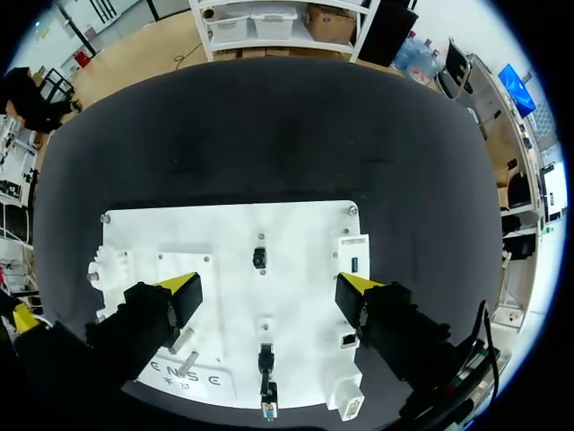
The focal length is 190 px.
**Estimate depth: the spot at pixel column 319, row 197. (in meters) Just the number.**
0.178

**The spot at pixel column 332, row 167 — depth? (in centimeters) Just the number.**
18.3

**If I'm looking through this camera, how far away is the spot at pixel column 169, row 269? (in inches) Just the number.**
6.1

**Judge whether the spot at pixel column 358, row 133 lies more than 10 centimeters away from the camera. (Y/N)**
Y

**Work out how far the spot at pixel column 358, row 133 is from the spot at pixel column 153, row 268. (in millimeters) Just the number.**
265

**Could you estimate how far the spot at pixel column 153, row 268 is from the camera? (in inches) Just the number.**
6.2

